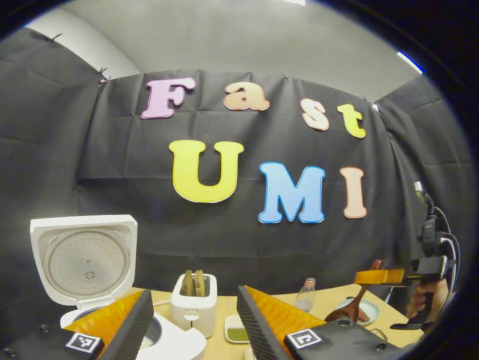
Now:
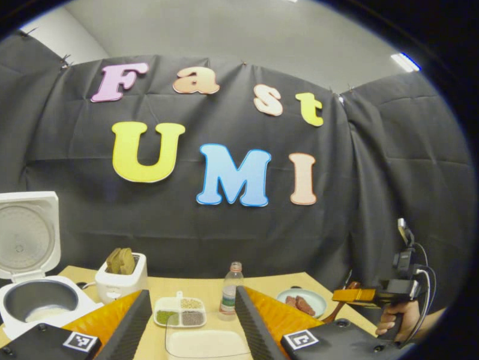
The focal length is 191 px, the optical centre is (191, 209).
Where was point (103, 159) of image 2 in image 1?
[162, 179]
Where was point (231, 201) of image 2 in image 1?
[290, 218]
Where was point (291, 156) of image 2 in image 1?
[342, 170]
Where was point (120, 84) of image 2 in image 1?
[170, 100]
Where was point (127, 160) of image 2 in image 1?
[188, 180]
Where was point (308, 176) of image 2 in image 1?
[358, 189]
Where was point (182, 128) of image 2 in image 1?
[240, 147]
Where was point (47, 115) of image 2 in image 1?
[94, 133]
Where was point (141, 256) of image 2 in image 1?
[211, 277]
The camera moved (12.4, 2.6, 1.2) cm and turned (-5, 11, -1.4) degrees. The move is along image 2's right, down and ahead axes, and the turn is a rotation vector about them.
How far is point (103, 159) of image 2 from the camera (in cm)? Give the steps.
Same point in image 1: (162, 179)
Lens distortion: too large to triangulate
Depth by eye ≈ 82.6 cm
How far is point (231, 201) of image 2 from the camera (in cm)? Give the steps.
Same point in image 1: (290, 218)
Lens distortion: too large to triangulate
Depth by eye ≈ 90.5 cm
